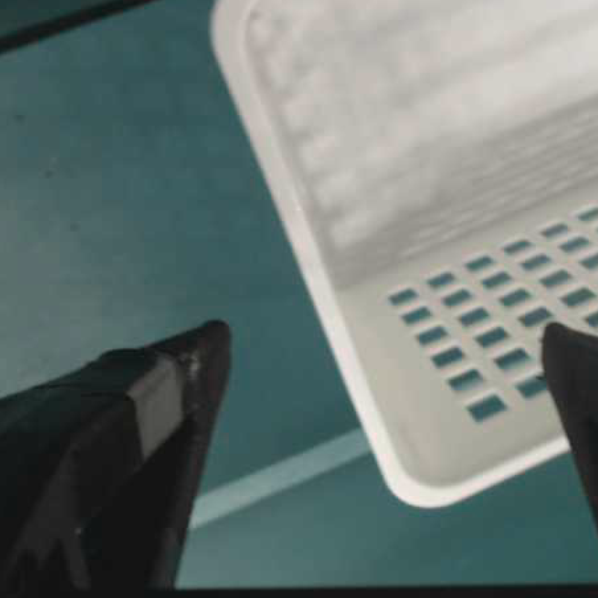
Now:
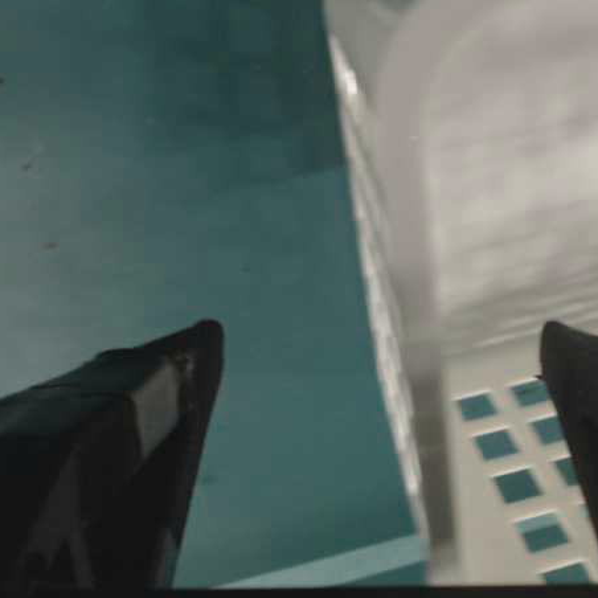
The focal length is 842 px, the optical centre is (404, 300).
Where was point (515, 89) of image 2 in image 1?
[382, 60]
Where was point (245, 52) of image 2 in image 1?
[186, 67]
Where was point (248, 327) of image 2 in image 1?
[225, 268]
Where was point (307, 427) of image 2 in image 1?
[285, 341]
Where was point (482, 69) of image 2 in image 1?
[355, 50]
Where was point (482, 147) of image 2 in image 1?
[368, 106]
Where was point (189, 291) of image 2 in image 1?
[178, 247]
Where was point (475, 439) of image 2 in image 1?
[402, 317]
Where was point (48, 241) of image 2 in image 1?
[72, 223]
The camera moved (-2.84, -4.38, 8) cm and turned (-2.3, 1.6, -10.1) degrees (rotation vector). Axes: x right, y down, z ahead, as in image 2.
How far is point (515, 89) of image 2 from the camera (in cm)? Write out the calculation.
In image 1: (382, 60)
Lens distortion: small
Corrected for the turn = (382, 60) rotated by (2.3, -1.6, 10.1) degrees = (404, 21)
Disparity in x = 404 - 515 = -111 px
Pixels from centre = 404 - 404 = 0 px
Depth = (focal length * move right - pixels from centre * move ahead) / disparity = (842 * (-2.84) - 0 * 8) / (-111) = (-2391.28 - 0) / (-111) = -2391.28 / (-111) = 21.5 cm
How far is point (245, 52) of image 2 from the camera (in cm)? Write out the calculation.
In image 1: (186, 67)
Lens distortion: small
Corrected for the turn = (186, 67) rotated by (2.3, -1.6, 10.1) degrees = (206, -9)
Disparity in y = -9 - 52 = -61 px
Pixels from centre = -9 - 300 = -309 px
Depth = (focal length * move down - pixels from centre * move ahead) / disparity = (842 * (-4.38) - (-309) * 8) / (-61) = (-3687.96 - (-2472)) / (-61) = -1215.96 / (-61) = 19.9 cm
